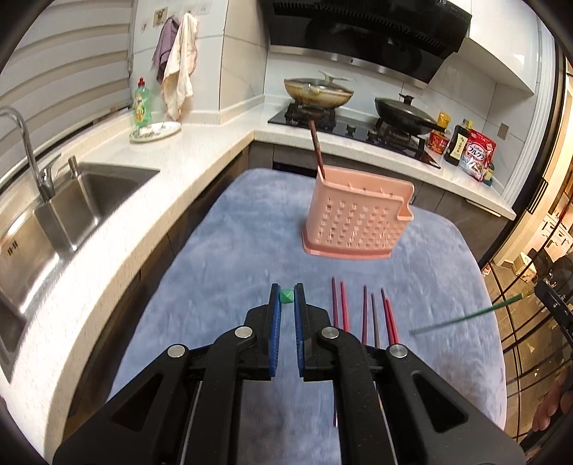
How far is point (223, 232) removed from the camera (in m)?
0.407

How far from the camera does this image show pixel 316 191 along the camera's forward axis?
1.106ft

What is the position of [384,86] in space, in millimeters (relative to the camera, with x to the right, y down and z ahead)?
(548, -831, 960)

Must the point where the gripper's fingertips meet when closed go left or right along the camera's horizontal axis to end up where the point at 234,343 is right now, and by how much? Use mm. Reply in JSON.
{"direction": "left", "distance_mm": 18}

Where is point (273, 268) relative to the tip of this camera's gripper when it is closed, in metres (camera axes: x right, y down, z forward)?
(-0.024, 0.025, 0.231)

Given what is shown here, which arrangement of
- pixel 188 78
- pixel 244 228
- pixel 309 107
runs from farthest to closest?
pixel 309 107, pixel 188 78, pixel 244 228

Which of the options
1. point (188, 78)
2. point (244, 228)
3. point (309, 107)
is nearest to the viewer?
point (244, 228)

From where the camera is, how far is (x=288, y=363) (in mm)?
250

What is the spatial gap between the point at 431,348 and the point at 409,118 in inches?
33.49

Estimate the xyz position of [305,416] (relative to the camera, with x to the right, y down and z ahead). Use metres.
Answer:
(0.022, 0.224, 0.198)

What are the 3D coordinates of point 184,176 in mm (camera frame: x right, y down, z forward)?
(-225, -121, 434)

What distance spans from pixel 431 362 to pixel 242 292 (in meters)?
0.332

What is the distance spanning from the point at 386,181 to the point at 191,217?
414 millimetres

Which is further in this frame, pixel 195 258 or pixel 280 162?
pixel 280 162

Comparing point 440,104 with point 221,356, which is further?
point 440,104

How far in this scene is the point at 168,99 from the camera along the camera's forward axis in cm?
64.0

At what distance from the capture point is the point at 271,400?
0.210 metres

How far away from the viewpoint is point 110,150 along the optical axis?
1.774ft

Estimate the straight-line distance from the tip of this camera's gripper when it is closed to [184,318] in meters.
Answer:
0.220

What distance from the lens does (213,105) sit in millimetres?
682

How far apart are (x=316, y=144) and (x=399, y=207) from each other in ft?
0.548

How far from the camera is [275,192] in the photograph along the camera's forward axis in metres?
0.527

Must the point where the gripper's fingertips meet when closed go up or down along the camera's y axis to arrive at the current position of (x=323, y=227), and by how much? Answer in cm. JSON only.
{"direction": "up", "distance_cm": 4.3}

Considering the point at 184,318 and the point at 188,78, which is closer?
the point at 184,318

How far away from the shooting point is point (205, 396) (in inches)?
1.65

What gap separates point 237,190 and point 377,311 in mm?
402

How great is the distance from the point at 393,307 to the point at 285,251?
8.50 inches
